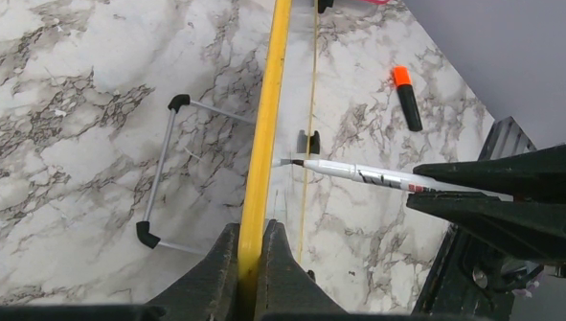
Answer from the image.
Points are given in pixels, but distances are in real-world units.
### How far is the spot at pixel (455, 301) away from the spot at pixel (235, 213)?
31.7 cm

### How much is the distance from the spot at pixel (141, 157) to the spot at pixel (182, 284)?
30.1 cm

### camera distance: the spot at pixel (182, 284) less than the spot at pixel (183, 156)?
yes

